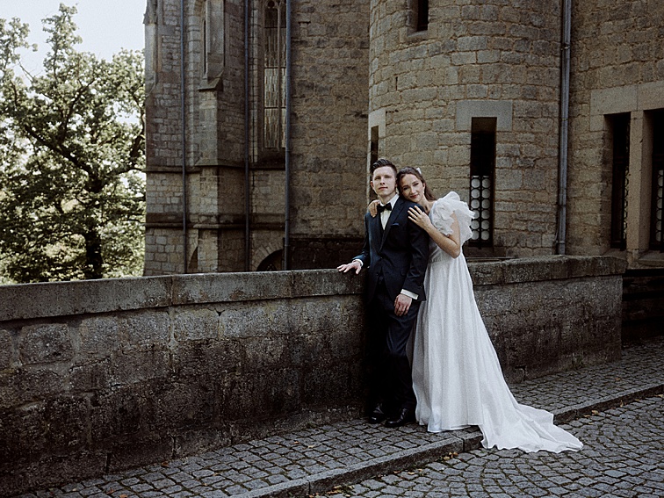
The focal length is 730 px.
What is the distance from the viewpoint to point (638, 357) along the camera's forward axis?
7778 mm

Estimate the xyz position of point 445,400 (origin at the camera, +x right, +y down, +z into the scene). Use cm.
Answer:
(81, 107, 517)

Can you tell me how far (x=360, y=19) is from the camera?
16475mm

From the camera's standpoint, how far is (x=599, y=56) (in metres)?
11.1

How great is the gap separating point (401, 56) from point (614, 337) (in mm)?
5855

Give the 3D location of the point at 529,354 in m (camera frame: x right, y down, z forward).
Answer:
(1.81, 0.97, 6.67)

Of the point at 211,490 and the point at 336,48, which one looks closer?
the point at 211,490

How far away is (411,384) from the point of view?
5311 mm

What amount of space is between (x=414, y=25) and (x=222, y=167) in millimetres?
8662

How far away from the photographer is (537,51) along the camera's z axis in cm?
1105

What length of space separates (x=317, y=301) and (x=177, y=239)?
15.9 meters

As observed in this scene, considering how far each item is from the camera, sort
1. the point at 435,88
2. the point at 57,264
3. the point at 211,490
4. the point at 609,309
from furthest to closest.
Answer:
the point at 57,264, the point at 435,88, the point at 609,309, the point at 211,490

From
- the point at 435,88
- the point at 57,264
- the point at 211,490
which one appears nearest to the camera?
the point at 211,490

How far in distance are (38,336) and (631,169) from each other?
365 inches

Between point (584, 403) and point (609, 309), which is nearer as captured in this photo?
point (584, 403)

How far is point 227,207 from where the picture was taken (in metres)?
19.1

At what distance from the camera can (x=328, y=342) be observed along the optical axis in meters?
5.29

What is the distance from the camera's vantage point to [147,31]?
67.1 ft

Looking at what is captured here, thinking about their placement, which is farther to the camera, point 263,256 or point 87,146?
point 87,146

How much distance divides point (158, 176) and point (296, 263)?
6177 mm

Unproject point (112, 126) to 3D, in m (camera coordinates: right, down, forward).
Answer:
(-7.81, -4.38, 26.22)

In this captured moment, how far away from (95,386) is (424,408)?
2.32m

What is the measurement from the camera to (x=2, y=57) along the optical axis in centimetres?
2634
